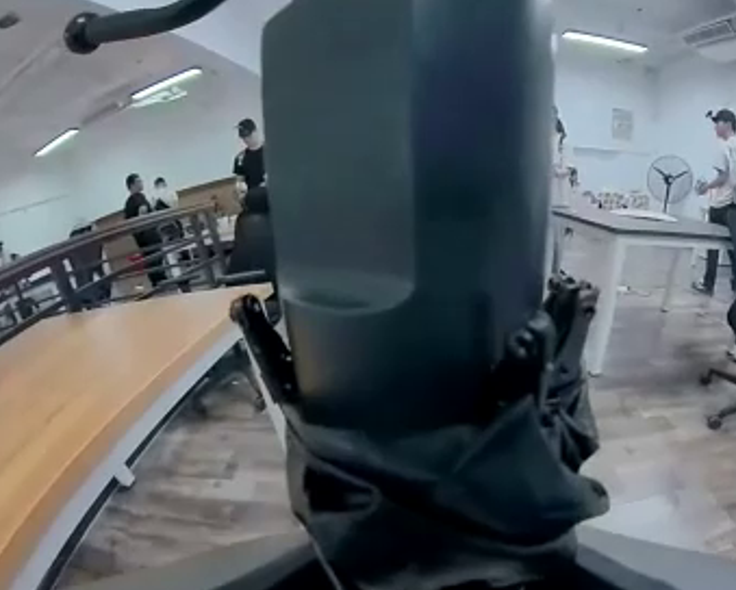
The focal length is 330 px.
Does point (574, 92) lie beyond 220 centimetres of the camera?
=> Yes
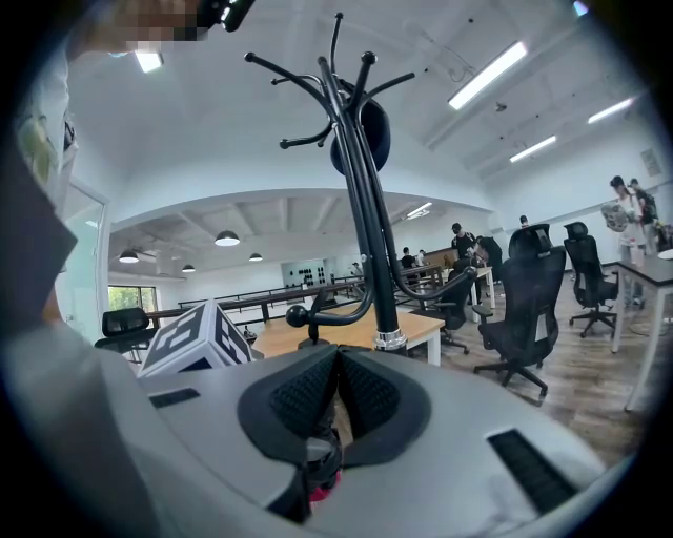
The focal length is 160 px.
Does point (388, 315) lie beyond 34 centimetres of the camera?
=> No
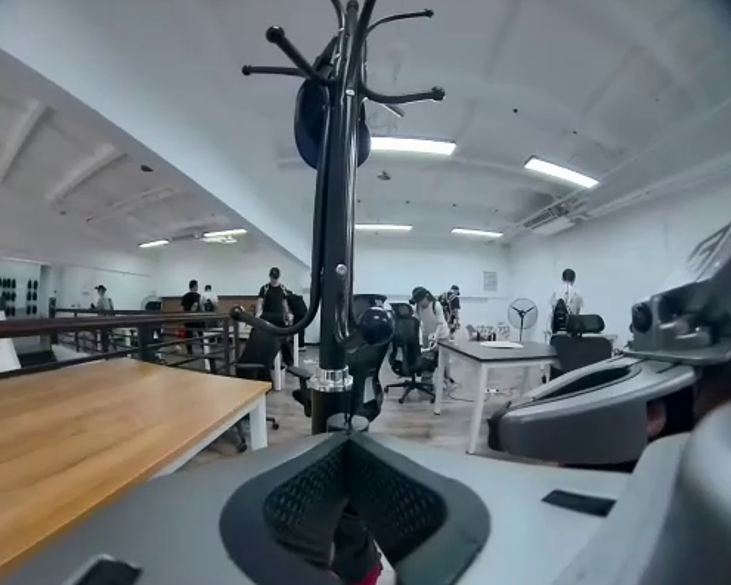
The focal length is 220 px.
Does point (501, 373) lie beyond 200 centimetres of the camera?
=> Yes
